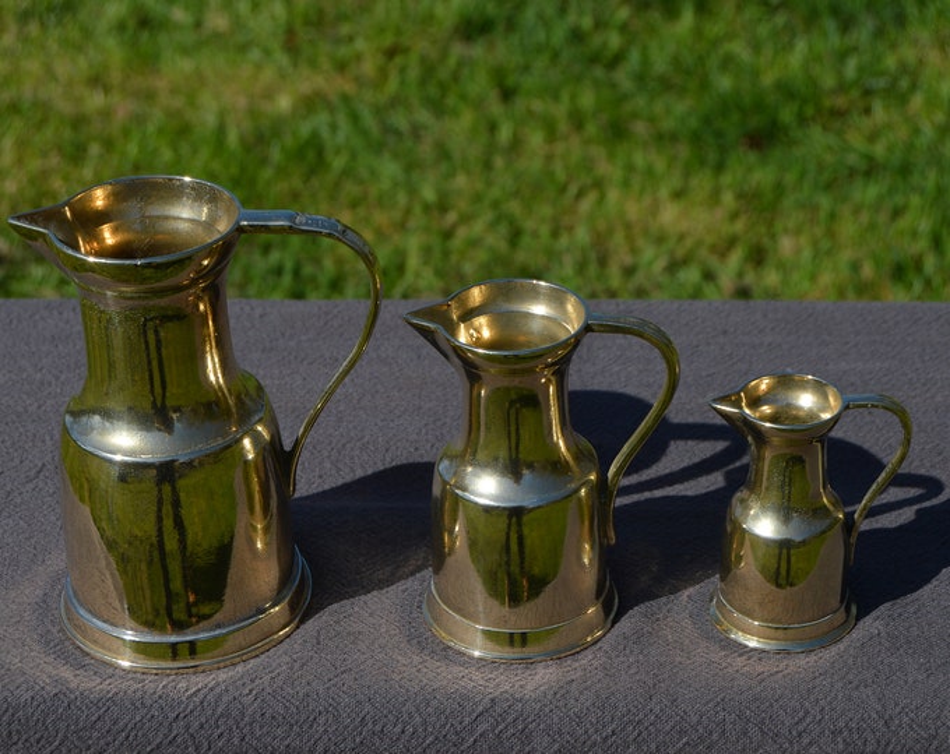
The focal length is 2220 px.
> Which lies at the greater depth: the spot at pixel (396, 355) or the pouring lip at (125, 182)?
spot at pixel (396, 355)
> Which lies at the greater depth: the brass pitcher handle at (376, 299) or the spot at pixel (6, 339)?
spot at pixel (6, 339)
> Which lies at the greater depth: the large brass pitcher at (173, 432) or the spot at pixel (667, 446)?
spot at pixel (667, 446)
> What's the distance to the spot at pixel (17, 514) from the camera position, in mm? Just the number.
983
